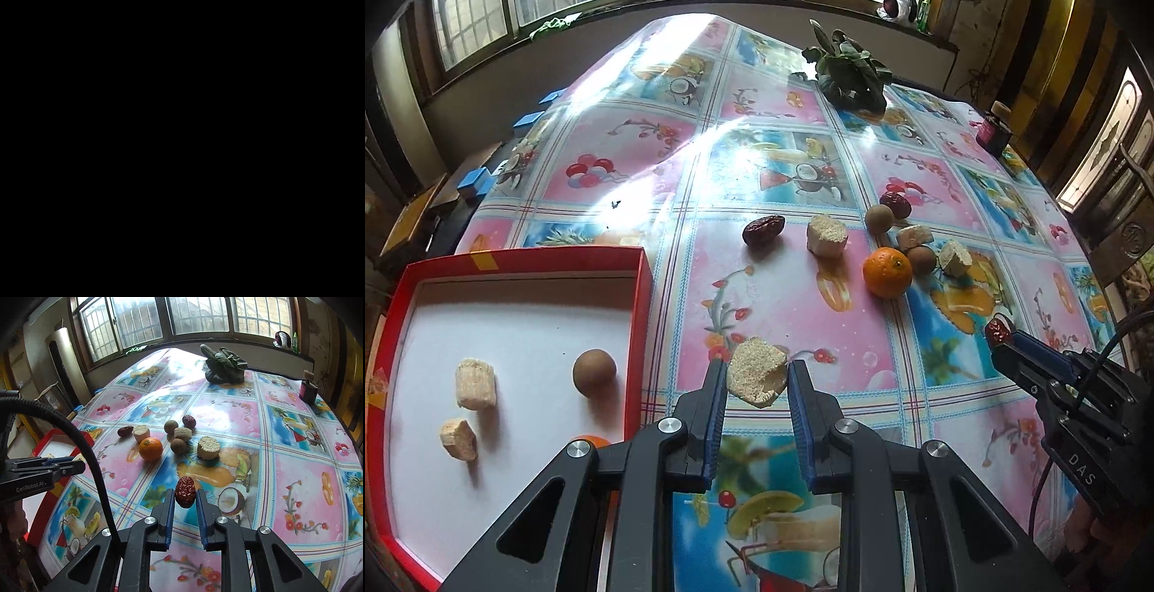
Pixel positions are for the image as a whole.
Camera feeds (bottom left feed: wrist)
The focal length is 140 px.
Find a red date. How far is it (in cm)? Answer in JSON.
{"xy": [185, 495], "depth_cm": 12.0}
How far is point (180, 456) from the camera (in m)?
0.195
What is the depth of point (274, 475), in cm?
15.0
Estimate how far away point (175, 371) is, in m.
0.408
